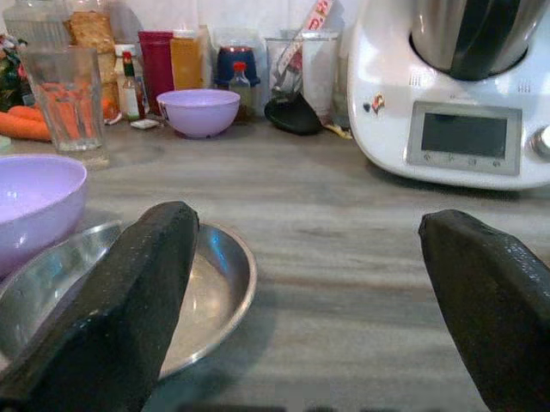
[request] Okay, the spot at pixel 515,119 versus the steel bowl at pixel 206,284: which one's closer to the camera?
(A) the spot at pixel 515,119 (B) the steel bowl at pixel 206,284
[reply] B
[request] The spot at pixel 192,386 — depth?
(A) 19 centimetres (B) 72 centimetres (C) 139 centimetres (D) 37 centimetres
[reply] A
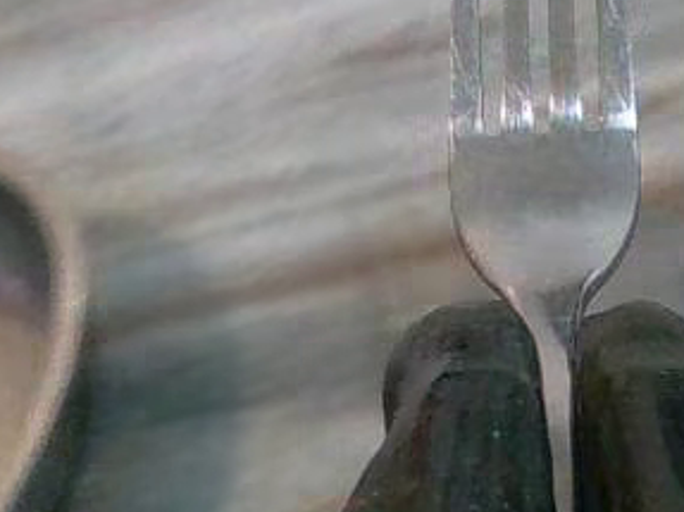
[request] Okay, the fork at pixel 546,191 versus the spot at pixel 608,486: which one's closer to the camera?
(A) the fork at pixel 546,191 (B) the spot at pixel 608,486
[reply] B
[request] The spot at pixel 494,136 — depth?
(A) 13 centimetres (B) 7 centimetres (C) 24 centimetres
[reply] A
